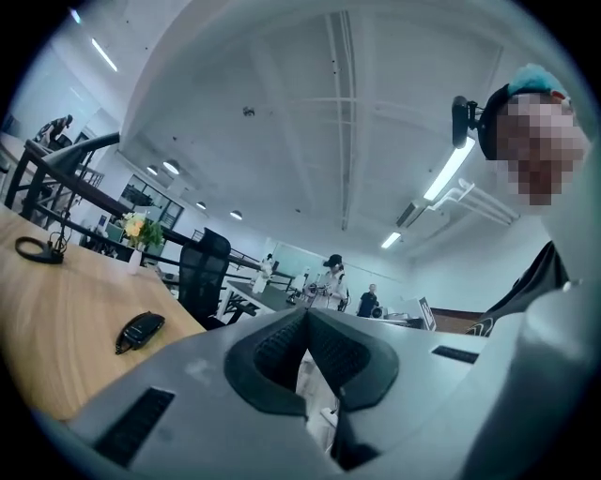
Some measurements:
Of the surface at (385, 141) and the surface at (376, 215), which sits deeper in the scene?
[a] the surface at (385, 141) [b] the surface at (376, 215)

b

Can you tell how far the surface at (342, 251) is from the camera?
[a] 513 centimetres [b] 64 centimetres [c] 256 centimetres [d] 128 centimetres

a

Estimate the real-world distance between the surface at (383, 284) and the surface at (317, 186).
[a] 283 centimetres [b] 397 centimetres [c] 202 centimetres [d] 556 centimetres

b

